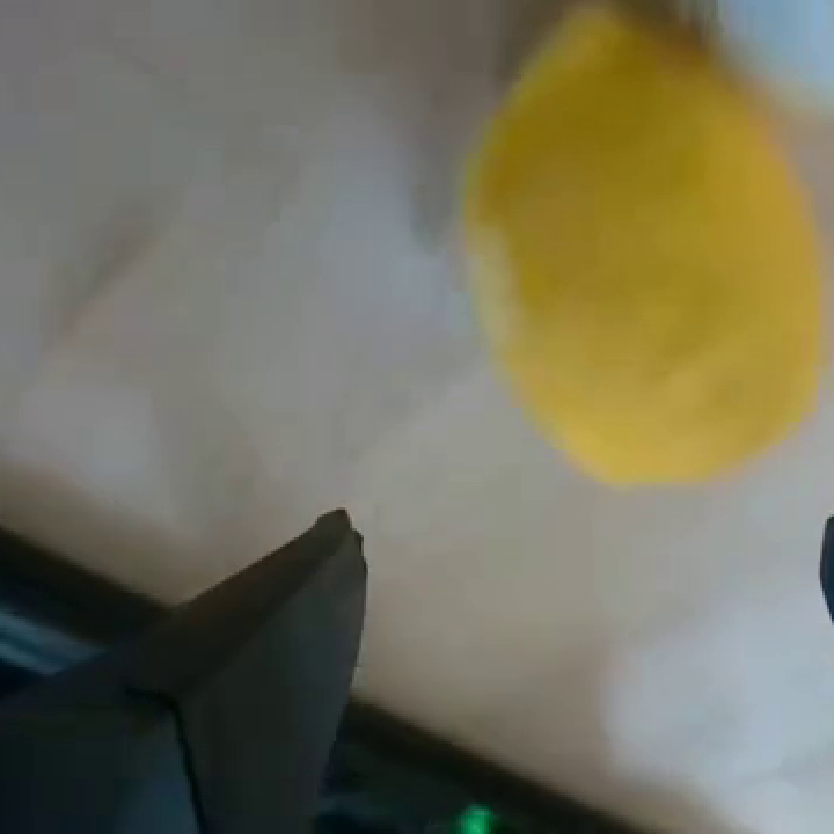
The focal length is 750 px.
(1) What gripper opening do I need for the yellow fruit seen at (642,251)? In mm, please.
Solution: 42 millimetres
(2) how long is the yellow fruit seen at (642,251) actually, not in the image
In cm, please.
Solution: It comes to about 6.2 centimetres.
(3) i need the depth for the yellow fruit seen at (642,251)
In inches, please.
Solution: Depth: 3.4 inches.
